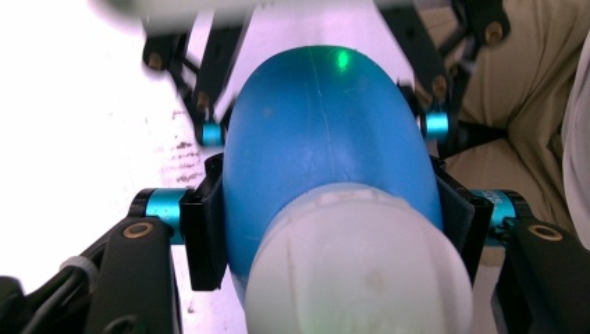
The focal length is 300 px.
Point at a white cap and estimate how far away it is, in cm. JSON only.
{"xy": [359, 272], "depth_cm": 5.4}
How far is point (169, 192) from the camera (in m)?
0.09
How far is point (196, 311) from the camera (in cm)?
32.6
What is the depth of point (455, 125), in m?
0.11
